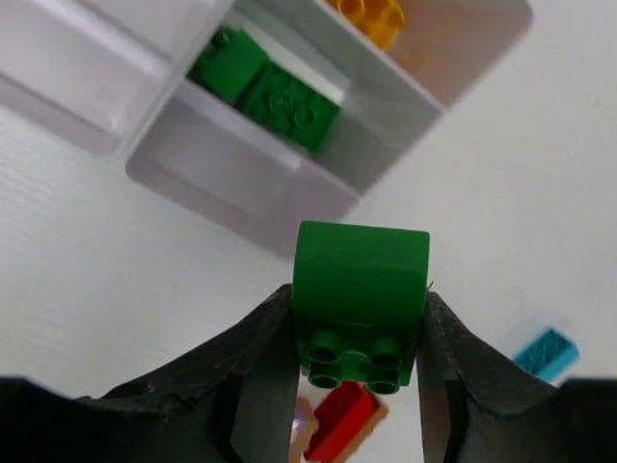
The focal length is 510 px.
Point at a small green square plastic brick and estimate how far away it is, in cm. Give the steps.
Pixel: (360, 277)
Edges: (293, 303), (422, 314)
Span in the image = sqrt((422 - 293)**2 + (314 - 303)**2) = 129 px
Actual span ~ 3.1 cm
Distance from the camera = focal length * actual span / span in the image = 510 * 3.1 / 129 = 12.3 cm
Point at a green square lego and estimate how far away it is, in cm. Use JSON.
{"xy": [233, 60], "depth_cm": 24.7}
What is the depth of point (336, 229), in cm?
12.3
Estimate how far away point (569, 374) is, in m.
0.500
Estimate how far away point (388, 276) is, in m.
0.120
